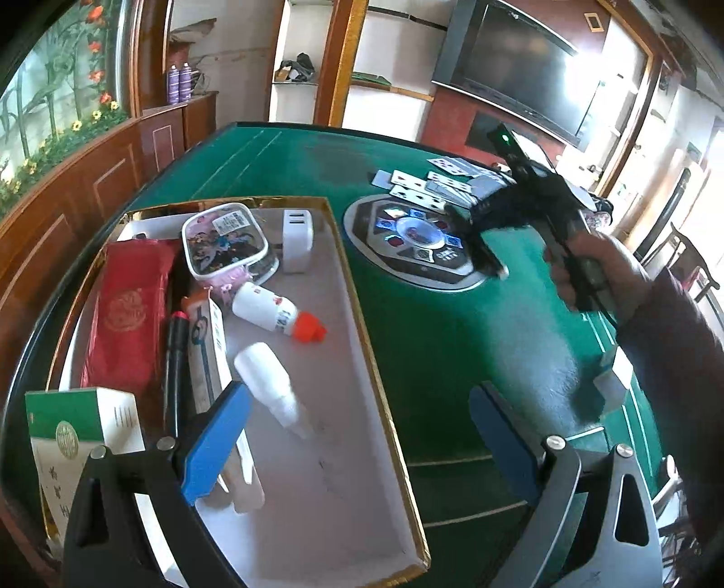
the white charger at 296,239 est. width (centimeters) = 2.5
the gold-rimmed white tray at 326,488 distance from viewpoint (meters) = 0.139
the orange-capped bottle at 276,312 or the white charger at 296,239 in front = orange-capped bottle
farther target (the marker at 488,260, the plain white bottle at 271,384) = marker
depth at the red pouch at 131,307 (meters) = 0.151
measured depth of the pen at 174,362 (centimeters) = 14.4
